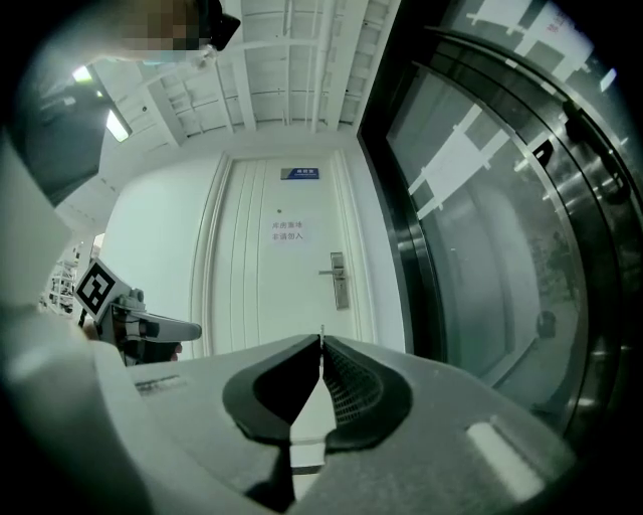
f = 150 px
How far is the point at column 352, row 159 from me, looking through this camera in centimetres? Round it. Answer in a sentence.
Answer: The camera is 114 centimeters from the point at column 352, row 159.
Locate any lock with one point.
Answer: column 340, row 280
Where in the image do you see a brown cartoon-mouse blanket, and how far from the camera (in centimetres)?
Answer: This image doesn't seem to have a brown cartoon-mouse blanket in it.
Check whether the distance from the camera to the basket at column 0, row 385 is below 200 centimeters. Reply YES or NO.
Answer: I don't see any basket in this image.
